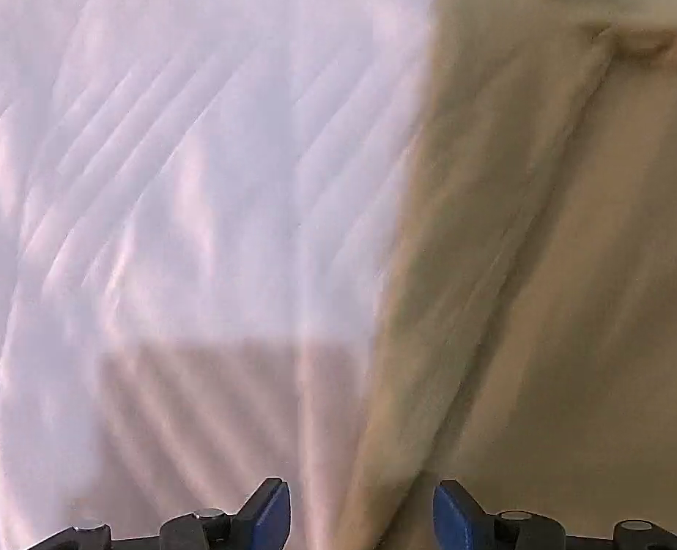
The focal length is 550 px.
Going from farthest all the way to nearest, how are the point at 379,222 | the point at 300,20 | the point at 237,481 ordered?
the point at 300,20 > the point at 379,222 > the point at 237,481

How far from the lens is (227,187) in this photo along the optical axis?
21.5cm

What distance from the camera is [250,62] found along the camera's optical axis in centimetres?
23.8

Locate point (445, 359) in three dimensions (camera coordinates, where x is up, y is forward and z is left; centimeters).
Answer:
(-2.5, 16.1, -3.2)

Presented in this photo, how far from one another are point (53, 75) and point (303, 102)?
0.134 m

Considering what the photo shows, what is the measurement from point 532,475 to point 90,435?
0.154m

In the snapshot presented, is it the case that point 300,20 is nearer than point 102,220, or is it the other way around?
point 102,220

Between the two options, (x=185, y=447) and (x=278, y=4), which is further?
(x=278, y=4)

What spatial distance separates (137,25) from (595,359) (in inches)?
10.29

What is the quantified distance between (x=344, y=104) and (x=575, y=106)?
9.7 centimetres

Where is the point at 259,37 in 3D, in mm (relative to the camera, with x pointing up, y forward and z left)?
(115, 244, 38)

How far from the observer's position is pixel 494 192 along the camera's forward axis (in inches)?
7.58

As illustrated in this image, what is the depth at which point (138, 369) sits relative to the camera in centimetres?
18.8

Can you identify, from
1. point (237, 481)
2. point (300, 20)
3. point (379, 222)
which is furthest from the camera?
point (300, 20)

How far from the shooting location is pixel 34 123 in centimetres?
22.9

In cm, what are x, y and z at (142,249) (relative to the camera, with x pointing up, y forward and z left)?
(1.1, 20.5, 7.7)

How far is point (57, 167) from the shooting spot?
22.0 centimetres

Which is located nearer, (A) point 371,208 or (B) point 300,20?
(A) point 371,208

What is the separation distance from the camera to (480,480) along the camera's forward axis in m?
0.152

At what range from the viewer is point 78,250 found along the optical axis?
20.5cm

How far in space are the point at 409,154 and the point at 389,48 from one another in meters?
0.064

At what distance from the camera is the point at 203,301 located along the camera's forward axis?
0.198m

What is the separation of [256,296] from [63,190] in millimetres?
103
